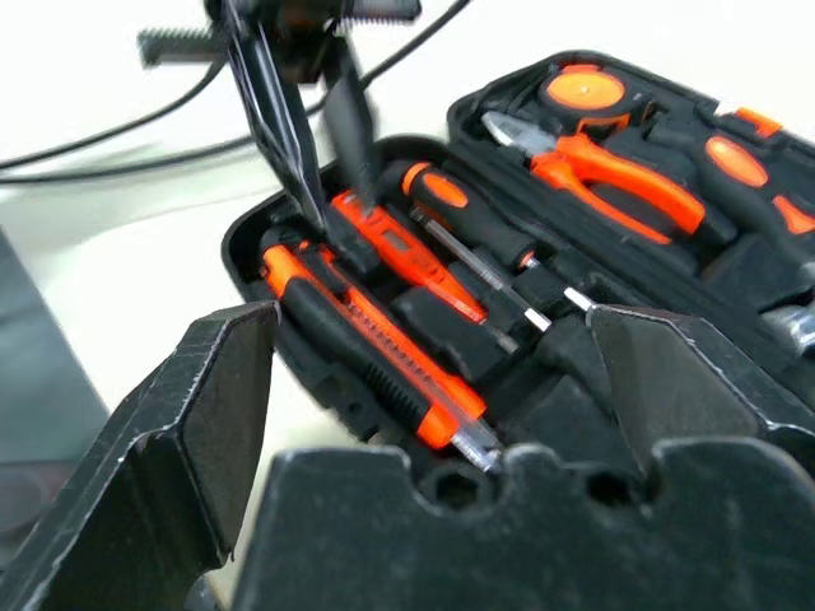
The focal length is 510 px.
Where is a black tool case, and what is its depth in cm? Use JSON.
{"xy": [548, 395], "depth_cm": 19.8}
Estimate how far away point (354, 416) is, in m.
0.194
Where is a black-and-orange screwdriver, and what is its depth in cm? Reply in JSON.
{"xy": [431, 401], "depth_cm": 19.3}
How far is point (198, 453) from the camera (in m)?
0.061
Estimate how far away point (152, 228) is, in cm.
28.4
